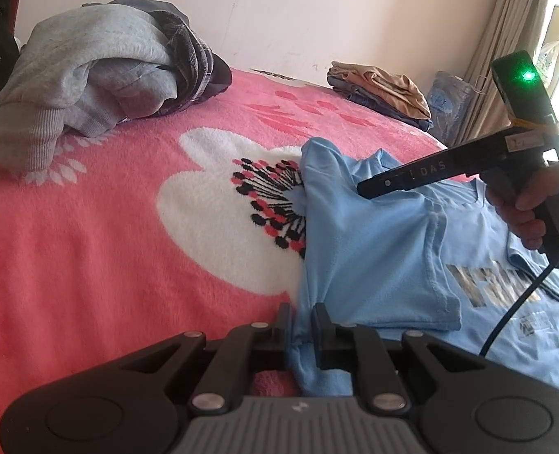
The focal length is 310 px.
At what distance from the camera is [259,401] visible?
2.37 inches

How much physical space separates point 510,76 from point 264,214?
0.22m

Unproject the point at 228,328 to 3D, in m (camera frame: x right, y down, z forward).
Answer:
(-0.024, 0.047, 0.137)

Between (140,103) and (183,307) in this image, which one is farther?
(140,103)

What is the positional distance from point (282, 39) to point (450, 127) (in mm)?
996

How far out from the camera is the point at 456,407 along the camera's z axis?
0.162 feet

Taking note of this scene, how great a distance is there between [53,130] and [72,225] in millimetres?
70

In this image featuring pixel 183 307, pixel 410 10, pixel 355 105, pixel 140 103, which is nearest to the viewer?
pixel 183 307

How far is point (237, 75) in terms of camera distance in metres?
0.60

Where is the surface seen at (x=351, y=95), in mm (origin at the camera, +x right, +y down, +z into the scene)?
(171, -324, 686)

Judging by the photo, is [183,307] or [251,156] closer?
[183,307]

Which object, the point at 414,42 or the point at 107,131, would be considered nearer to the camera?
the point at 107,131

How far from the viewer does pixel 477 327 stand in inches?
7.19

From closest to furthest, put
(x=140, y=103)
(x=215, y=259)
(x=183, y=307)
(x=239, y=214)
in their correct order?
(x=183, y=307) → (x=215, y=259) → (x=239, y=214) → (x=140, y=103)

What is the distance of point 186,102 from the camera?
0.31m

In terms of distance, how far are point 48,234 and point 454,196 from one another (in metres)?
0.43

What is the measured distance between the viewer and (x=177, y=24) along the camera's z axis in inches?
10.46

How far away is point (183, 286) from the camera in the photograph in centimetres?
14.8

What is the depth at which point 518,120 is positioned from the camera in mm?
163

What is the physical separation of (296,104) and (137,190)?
0.40 metres

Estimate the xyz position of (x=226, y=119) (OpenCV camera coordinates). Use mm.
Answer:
(-65, -131, 354)

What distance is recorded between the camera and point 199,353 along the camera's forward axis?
8.3 cm

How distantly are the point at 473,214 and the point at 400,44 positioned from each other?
4.807 ft
